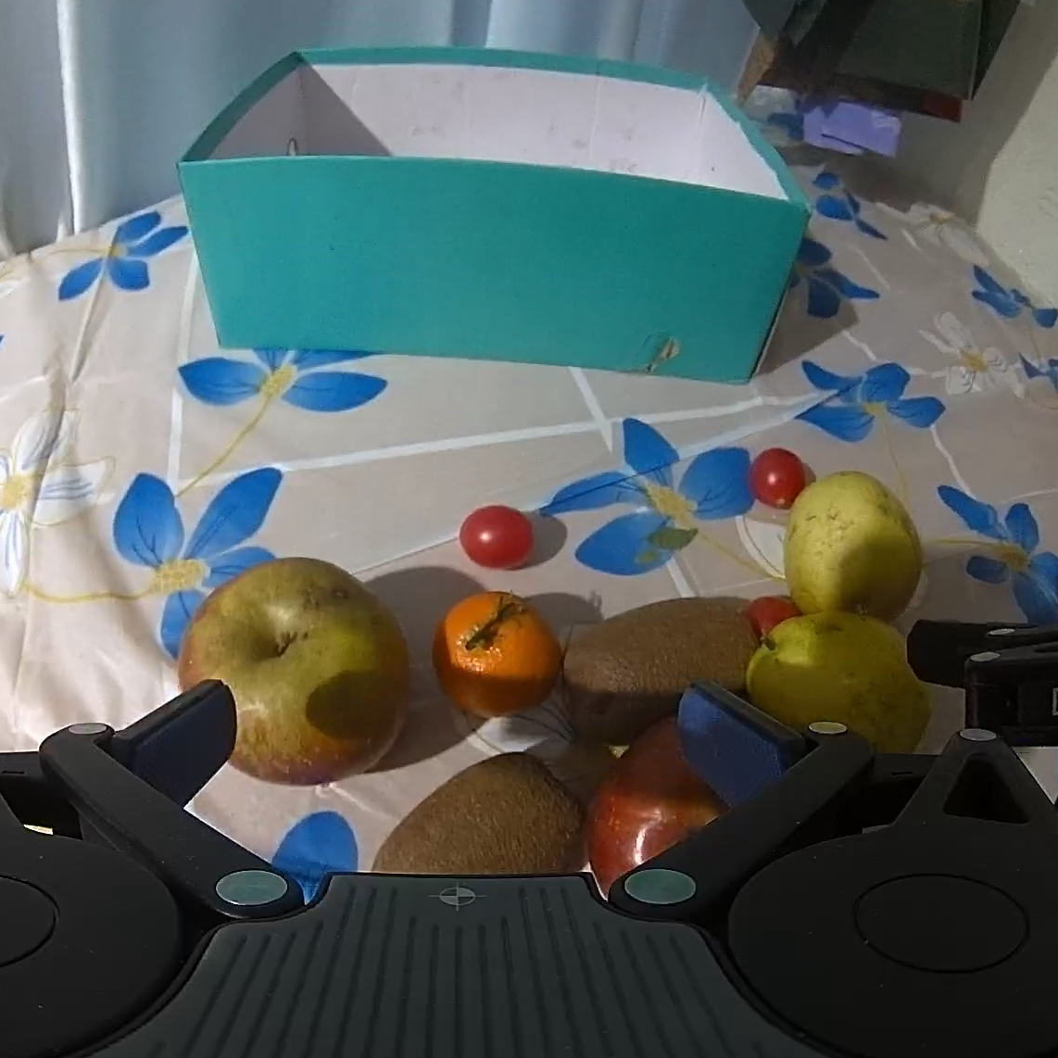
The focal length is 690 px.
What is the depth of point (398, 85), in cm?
40.8
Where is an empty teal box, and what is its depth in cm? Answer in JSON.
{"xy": [491, 274], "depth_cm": 30.4}
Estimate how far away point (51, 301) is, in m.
0.385
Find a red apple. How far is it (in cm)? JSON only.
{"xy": [653, 812], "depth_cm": 16.5}
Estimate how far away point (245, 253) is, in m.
0.301
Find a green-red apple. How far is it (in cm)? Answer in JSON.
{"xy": [294, 668], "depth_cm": 18.0}
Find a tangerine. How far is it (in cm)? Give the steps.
Location: (496, 651)
Edges: (477, 593), (515, 714)
Span in pixels = √((515 − 477)² + (714 − 593)²) = 127 px
True span ≈ 4.1 cm
Distance = focal length × true span / span in pixels = 690 × 4.1 / 127 = 22.3 cm
